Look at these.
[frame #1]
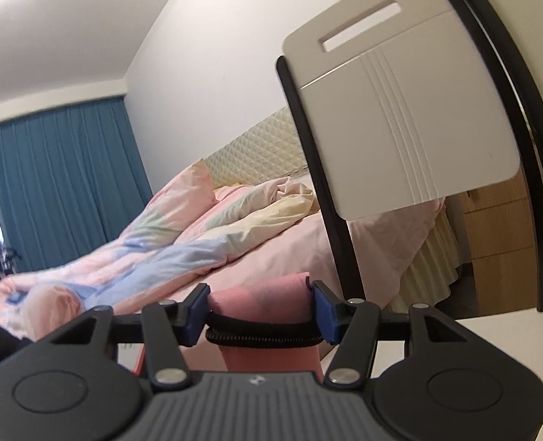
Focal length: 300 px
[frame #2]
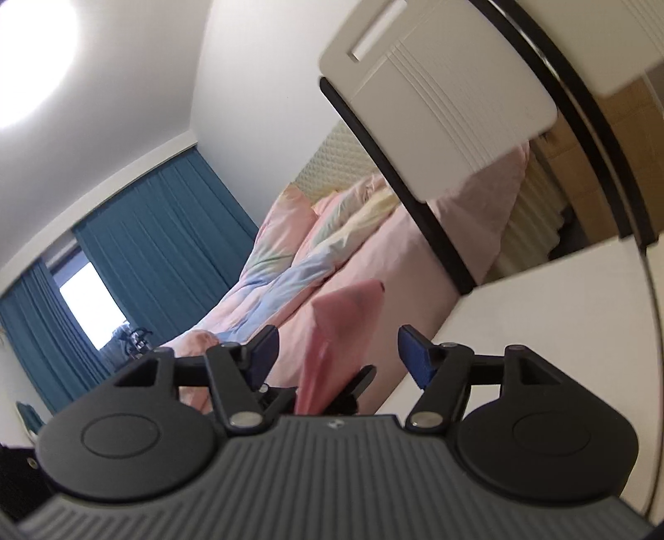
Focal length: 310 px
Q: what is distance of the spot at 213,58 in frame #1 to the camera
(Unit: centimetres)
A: Looks like 179.8 centimetres.
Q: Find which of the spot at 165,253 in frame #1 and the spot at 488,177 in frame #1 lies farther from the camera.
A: The spot at 165,253 in frame #1 is the more distant one.
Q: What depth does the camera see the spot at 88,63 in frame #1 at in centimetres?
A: Depth: 227.3 centimetres.
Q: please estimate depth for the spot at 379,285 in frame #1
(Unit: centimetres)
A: It's roughly 54.7 centimetres from the lens.
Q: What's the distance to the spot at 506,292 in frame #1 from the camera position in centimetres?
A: I'd estimate 65.8 centimetres.
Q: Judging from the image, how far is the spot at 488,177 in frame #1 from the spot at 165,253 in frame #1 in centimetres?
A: About 49.7 centimetres apart.
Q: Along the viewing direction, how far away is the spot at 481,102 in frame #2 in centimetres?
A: Its depth is about 34.8 centimetres.
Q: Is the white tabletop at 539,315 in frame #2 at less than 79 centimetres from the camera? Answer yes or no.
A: yes
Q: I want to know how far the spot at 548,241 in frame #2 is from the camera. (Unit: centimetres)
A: The camera is 76.1 centimetres from the spot at 548,241 in frame #2.
